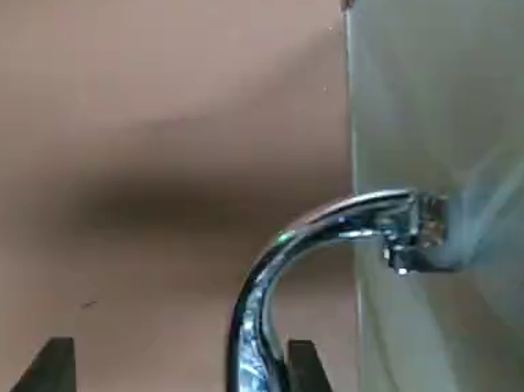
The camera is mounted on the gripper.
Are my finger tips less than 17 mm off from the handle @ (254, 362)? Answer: no
